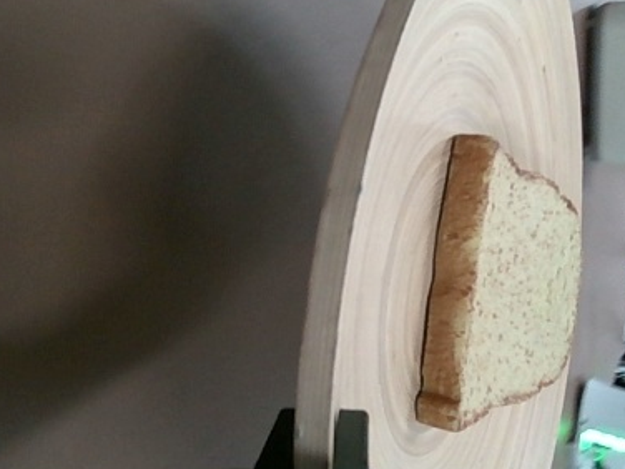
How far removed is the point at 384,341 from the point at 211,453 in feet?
0.366

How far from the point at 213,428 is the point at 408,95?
170mm

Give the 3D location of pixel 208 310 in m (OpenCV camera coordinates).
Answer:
(-0.044, 0.032, 0.280)

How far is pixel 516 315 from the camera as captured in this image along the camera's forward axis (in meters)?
0.287

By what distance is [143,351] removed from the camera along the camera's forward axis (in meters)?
0.252

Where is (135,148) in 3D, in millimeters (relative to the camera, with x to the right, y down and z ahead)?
(-64, -31, 240)

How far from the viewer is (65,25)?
213mm

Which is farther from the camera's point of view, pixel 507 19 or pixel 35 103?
pixel 507 19

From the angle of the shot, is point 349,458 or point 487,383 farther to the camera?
point 487,383

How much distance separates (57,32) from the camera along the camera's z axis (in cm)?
21.0

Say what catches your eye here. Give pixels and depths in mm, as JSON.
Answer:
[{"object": "plate", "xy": [388, 321], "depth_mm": 226}]

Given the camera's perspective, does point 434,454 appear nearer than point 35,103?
No

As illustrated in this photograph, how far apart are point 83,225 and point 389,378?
0.119m

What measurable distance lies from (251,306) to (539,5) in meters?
0.191

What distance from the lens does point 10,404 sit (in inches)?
8.17

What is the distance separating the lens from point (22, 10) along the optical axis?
7.88 inches

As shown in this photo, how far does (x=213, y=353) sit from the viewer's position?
0.286 meters

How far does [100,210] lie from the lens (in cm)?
23.0
